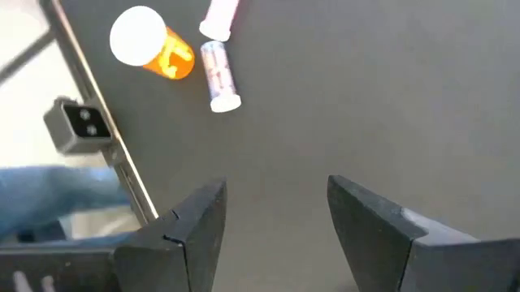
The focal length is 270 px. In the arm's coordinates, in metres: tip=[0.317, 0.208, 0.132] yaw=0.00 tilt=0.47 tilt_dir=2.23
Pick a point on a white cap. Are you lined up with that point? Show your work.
White cap: at (138, 32)
Where the gripper would land: (315, 166)
Offset right in the picture ≈ -0.131 m
Offset up in the picture ≈ 0.109 m
Picture right, in the arm's axes = (cos(yaw), sin(yaw)) = (cos(0.00), sin(0.00)) = (1.000, 0.000)
Picture up, in the arm's axes = (-sin(yaw), cos(yaw)) = (0.000, 1.000)
Move = offset right × picture right + offset up × picture up = -0.131 × (1.000, 0.000) + 0.109 × (0.000, 1.000) = (-0.131, 0.109) m
Goal = tip + move = (0.317, 0.208) + (-0.131, 0.109) = (0.186, 0.317) m
Distance to move = √((-0.131)² + 0.109²) = 0.170 m
Lined up (within 0.02 m)? 0.170 ≥ 0.02, so no
